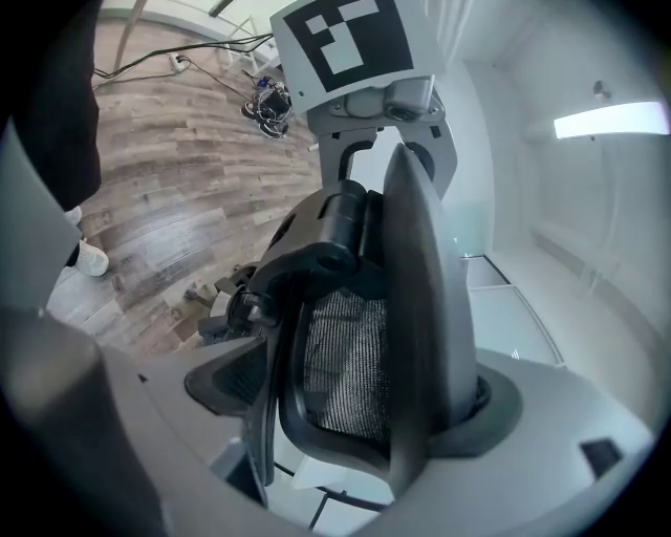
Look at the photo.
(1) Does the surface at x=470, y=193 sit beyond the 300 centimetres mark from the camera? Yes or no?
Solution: No.
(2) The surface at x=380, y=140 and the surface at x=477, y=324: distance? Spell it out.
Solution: Two hundred sixty-four centimetres.
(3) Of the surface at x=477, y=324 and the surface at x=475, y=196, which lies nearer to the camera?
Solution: The surface at x=477, y=324.
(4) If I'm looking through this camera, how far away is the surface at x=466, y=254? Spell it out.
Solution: Two hundred eighteen centimetres.
